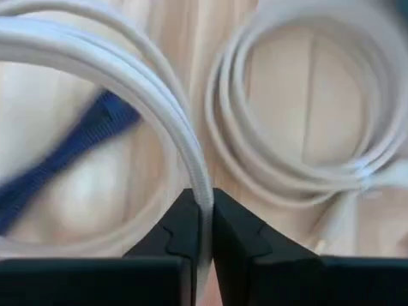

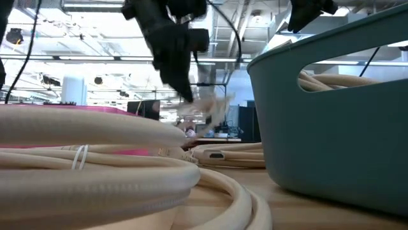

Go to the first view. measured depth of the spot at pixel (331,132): 21.2cm
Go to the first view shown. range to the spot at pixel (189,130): 9.0cm
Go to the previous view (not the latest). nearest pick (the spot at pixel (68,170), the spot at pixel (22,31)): the spot at pixel (22,31)
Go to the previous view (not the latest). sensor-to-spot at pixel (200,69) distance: 19.9cm
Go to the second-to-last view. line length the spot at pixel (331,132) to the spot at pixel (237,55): 8.9cm
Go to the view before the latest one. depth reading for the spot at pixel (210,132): 19.3cm
